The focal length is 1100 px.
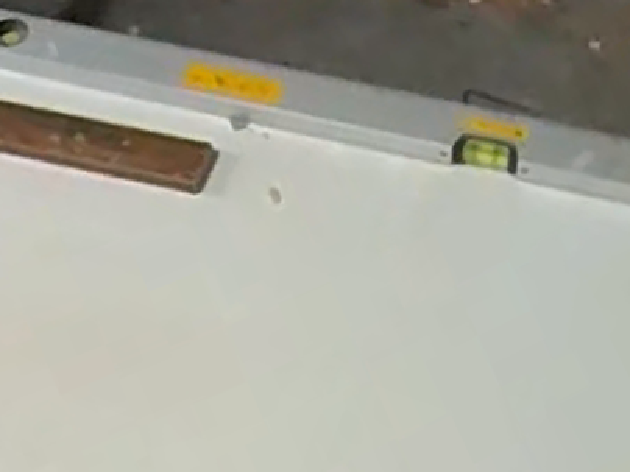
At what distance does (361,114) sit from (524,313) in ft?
0.721

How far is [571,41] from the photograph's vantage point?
6.637ft

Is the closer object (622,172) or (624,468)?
(624,468)

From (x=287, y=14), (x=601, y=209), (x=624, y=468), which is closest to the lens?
(x=624, y=468)

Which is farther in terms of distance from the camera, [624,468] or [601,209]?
[601,209]

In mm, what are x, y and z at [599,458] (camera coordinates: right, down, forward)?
(199, 155, 750)

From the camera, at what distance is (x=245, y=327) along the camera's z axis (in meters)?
0.832

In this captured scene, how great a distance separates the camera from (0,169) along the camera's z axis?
0.911m

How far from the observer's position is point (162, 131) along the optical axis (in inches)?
36.15

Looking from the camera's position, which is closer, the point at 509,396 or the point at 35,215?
the point at 509,396

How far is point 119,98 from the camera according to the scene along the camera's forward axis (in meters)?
0.929

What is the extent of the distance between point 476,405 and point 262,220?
22.9 cm

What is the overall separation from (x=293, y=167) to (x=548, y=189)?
0.673 feet

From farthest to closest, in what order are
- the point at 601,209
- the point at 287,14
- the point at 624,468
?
1. the point at 287,14
2. the point at 601,209
3. the point at 624,468

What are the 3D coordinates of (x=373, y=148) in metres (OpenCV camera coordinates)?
(0.048, -0.070, 0.903)

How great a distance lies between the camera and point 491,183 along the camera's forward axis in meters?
0.876

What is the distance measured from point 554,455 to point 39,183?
1.496 ft

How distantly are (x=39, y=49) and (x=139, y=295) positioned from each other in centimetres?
25.1

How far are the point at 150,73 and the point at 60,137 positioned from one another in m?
0.090

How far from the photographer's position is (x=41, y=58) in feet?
3.147

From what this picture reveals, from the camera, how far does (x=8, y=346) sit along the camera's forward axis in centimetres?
83.0

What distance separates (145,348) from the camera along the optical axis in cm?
82.5

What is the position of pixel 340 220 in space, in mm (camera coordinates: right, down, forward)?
(21, -12, 875)
